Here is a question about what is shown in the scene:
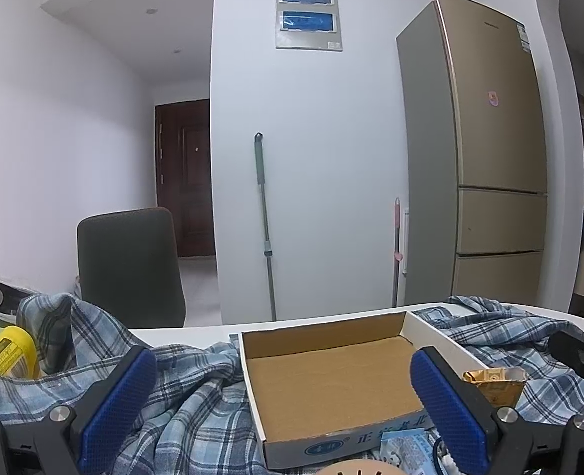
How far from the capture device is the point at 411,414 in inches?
8.40

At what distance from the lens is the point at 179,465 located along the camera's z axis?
177 mm

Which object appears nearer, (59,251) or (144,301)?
(144,301)

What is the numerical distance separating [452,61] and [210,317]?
7.646 ft

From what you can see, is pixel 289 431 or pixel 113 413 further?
pixel 289 431

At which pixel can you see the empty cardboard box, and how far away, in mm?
(334, 392), 299 mm

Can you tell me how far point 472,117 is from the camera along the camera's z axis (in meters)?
0.927

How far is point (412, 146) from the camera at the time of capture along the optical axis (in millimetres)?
1356

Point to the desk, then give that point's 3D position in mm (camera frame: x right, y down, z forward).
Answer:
[204,329], at (-141, 148, 467)

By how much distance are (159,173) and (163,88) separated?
4.007 feet

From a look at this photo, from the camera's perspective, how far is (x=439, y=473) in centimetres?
14.3

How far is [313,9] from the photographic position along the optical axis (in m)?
1.271

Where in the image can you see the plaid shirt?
(204, 462)

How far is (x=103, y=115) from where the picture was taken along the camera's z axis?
7.741 feet

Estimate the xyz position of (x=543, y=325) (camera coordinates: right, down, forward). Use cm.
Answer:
(36.3, 11.6, 31.8)

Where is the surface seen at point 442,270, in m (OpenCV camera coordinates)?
(0.615, 0.126, 1.142)

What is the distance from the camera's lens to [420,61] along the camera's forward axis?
44.14 inches

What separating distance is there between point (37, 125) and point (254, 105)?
1.508 m

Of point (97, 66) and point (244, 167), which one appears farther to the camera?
point (97, 66)

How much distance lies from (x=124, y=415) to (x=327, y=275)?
1454 millimetres
